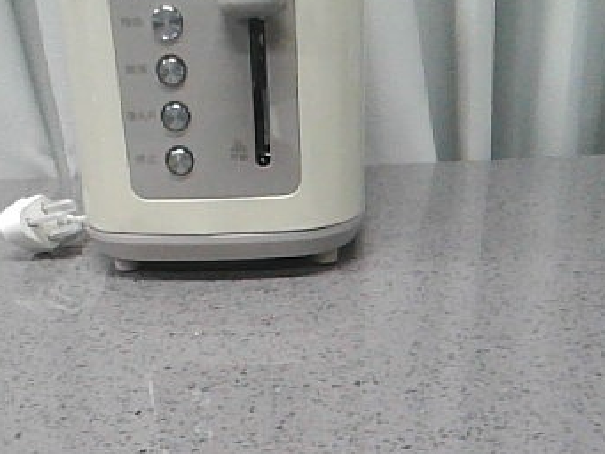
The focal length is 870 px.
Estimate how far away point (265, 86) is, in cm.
40.1
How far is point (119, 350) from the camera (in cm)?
37.4
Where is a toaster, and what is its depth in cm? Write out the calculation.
Pixel: (220, 110)
Edge pixels: (75, 114), (362, 114)
Span in pixels = 362 - 75 = 287 px
Real span ≈ 13.9 cm
Depth = focal length * real span / span in pixels = 870 * 13.9 / 287 = 42.1 cm
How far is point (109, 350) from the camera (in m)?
0.374
